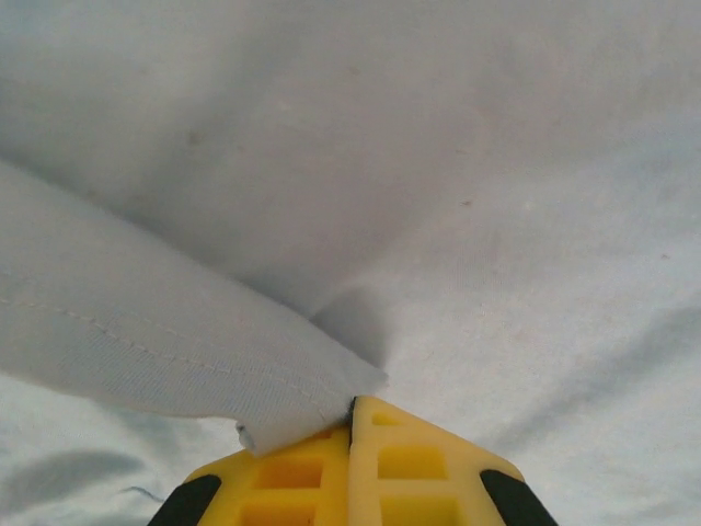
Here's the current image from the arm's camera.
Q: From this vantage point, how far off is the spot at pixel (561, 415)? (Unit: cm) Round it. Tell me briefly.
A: Roughly 14 centimetres from the viewpoint.
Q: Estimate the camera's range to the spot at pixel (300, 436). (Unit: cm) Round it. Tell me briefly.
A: 7 centimetres.
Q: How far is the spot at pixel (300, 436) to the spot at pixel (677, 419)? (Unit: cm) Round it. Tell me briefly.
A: Roughly 13 centimetres.
